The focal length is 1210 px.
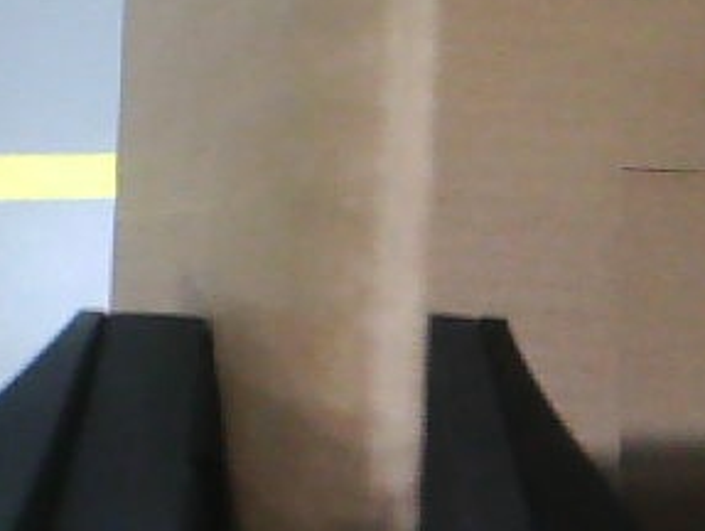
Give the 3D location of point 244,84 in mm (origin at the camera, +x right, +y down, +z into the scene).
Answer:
(-9, -16, 103)

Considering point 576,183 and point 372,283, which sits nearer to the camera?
point 372,283

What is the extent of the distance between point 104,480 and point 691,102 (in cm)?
30.0

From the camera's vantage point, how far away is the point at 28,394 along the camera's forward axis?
0.298ft

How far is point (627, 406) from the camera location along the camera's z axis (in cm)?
35.3

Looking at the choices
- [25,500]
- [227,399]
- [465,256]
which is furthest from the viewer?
[465,256]

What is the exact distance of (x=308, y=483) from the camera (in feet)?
0.278

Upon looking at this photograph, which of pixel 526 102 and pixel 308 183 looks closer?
pixel 308 183

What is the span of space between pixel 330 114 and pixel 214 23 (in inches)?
1.51

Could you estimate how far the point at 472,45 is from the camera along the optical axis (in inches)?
13.20

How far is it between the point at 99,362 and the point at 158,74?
60 millimetres

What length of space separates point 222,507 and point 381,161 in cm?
3.4

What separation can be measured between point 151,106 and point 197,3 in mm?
36

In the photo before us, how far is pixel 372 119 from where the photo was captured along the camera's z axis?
76mm

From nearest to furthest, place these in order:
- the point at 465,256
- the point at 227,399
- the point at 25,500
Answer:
the point at 25,500
the point at 227,399
the point at 465,256

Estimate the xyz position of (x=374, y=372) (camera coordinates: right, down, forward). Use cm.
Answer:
(0.1, 0.7, 7.8)

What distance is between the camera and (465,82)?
33.6 centimetres

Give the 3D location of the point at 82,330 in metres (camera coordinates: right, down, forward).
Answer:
(-0.023, 0.006, 0.105)

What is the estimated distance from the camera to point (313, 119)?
84 millimetres

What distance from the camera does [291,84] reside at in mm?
89

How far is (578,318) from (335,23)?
0.902ft

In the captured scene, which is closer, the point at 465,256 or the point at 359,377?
the point at 359,377

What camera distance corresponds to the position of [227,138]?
4.25 inches
